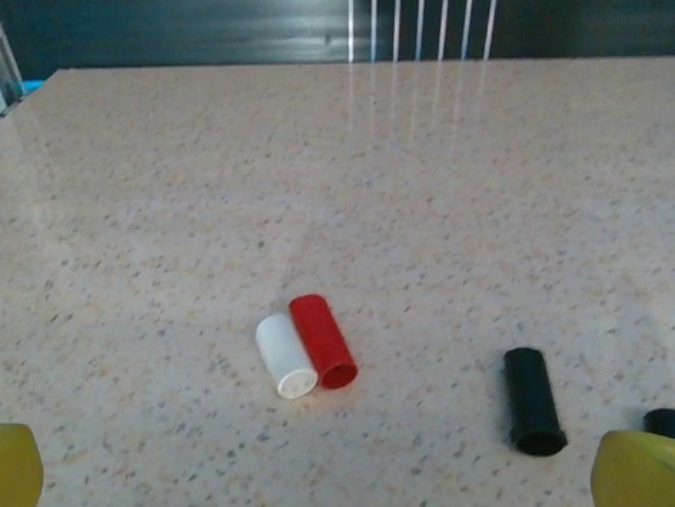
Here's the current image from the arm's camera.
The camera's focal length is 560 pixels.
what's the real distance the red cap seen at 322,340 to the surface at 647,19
0.399 metres
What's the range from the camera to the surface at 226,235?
0.286 metres
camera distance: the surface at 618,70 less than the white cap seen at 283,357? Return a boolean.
false
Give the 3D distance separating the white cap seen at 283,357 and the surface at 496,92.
0.293 metres
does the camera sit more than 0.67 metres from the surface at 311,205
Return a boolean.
false
